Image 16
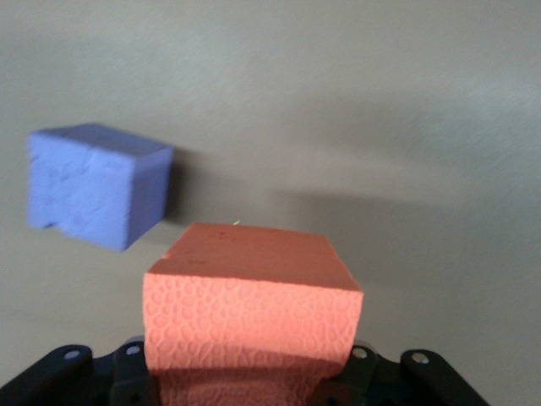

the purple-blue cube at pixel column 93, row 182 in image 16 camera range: 19 centimetres.
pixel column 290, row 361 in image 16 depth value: 10 centimetres.
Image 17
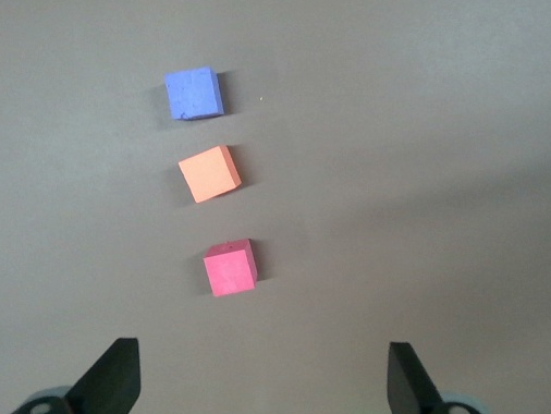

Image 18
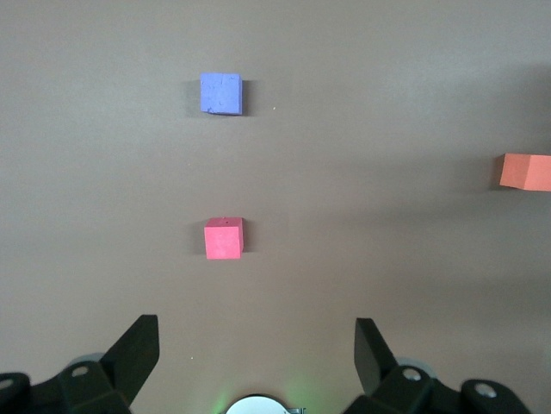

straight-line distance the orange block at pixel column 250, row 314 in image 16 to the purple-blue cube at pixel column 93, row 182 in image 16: 14 centimetres.
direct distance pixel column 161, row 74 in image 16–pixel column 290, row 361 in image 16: 20 centimetres.
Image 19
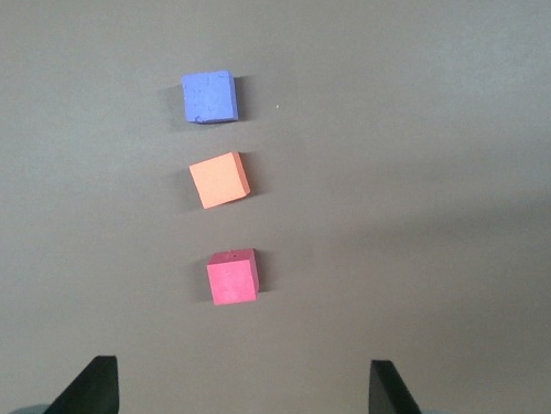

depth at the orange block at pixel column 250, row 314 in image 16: 9 centimetres.
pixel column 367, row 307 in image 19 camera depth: 64 centimetres.
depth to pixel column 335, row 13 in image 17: 58 centimetres.
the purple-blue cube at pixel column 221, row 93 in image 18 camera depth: 52 centimetres.
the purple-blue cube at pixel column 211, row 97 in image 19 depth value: 55 centimetres.
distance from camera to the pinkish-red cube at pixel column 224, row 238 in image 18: 58 centimetres.
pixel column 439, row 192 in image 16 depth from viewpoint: 23 centimetres.
